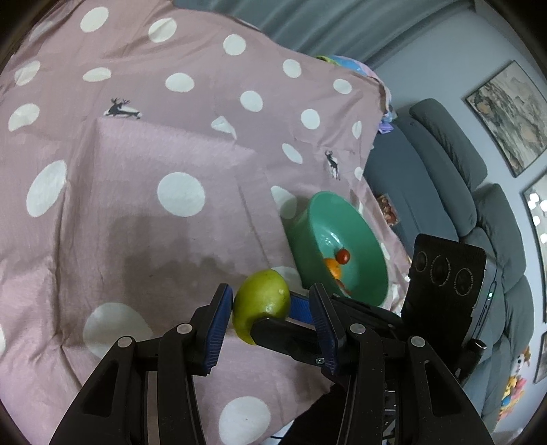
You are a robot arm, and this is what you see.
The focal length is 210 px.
If you measured from the camera, would the surface at (x=304, y=116) or the surface at (x=319, y=213) be closer? It's the surface at (x=319, y=213).
In terms of depth, which comes first from the camera: the pink dotted tablecloth seen at (x=137, y=178) or the surface at (x=343, y=89)? The pink dotted tablecloth seen at (x=137, y=178), I think.
Which object lies further away from the lens, the surface at (x=179, y=265) or the green round fruit? I'd go with the surface at (x=179, y=265).
From where this photo was taken, how far away is the surface at (x=392, y=127)? Use mm. That's 810 mm.
Point to the green bowl, then give the depth in mm. (x=297, y=233), 285 mm
